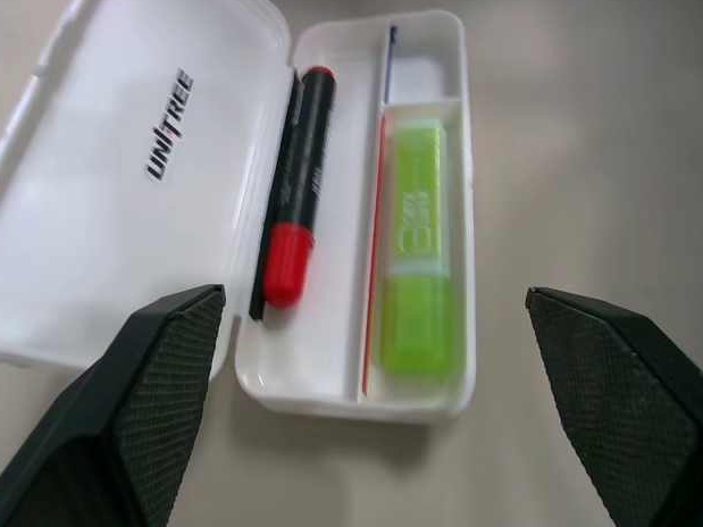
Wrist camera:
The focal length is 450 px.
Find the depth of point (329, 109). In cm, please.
It's roughly 19.5 cm from the lens.
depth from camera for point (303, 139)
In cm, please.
Approximately 18.0 cm.
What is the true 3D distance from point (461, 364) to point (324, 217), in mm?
Around 80 mm.
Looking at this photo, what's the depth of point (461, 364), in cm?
I'd estimate 14.5 cm.
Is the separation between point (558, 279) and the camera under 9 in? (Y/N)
Y.
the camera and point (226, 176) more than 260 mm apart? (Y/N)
N.
